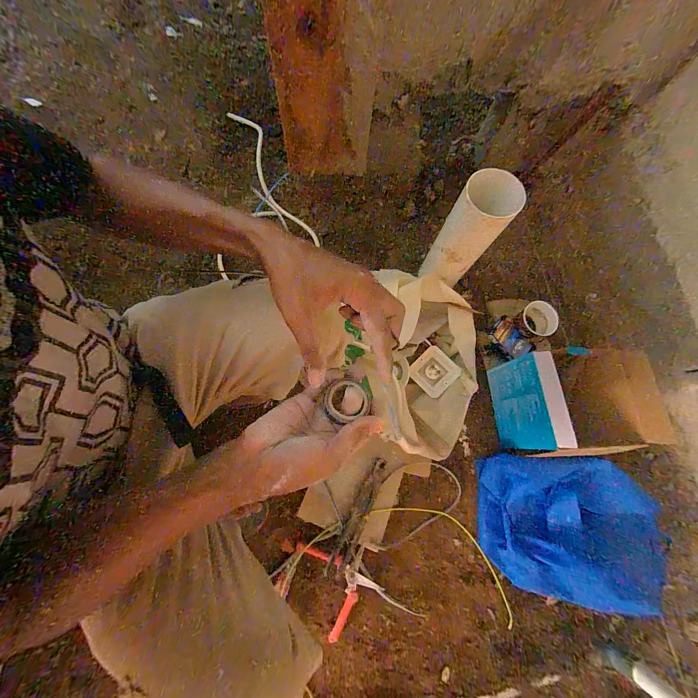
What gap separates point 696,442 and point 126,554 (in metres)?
0.95

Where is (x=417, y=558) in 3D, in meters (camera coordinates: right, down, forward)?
(0.134, 0.413, 0.585)

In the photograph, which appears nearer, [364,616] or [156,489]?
[156,489]

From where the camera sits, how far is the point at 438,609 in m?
0.57

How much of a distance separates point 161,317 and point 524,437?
2.078ft

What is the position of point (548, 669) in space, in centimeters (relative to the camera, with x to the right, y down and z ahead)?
(36.3, 58.2, 54.1)

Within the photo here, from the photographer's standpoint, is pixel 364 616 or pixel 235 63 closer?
pixel 364 616

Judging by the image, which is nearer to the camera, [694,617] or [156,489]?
[156,489]

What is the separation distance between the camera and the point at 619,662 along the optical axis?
523mm

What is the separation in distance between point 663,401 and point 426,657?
27.03 inches

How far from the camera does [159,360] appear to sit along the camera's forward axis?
1.310 ft

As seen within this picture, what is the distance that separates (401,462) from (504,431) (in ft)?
0.71

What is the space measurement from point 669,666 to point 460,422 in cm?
60.1

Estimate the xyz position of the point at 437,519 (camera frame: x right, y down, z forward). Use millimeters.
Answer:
(183, 352, 612)

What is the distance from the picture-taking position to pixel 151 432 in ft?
1.24

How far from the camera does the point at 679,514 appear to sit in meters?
0.60

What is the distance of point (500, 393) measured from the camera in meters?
0.61

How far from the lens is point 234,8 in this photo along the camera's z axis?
0.94 metres

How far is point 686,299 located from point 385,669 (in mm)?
905

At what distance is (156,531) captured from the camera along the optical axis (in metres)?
0.33

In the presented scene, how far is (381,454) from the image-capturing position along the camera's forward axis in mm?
607

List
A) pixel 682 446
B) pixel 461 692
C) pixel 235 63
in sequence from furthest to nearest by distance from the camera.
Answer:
pixel 235 63 → pixel 682 446 → pixel 461 692

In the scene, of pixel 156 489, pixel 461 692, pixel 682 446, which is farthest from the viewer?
pixel 682 446
